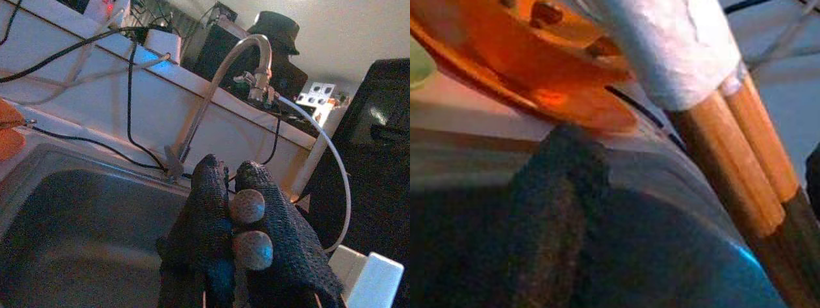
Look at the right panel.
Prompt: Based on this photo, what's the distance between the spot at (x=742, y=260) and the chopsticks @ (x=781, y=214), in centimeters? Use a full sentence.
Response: Measured in 3D, the distance from the spot at (x=742, y=260) to the chopsticks @ (x=781, y=214) is 36.0 cm.

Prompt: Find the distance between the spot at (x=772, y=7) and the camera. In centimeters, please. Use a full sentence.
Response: By my estimate, the spot at (x=772, y=7) is 50.7 cm from the camera.

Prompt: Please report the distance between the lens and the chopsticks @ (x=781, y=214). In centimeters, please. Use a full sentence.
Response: Looking through the camera, the chopsticks @ (x=781, y=214) are about 8.0 cm away.

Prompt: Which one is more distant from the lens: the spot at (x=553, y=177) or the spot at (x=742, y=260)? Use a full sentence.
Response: For the spot at (x=553, y=177) versus the spot at (x=742, y=260), the deeper object is the spot at (x=742, y=260).

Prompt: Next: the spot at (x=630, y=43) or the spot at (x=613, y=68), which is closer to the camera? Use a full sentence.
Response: The nearer to the camera, of the spot at (x=630, y=43) and the spot at (x=613, y=68), is the spot at (x=630, y=43).

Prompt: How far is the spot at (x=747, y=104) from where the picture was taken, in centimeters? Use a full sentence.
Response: The spot at (x=747, y=104) is at a depth of 7.5 cm.

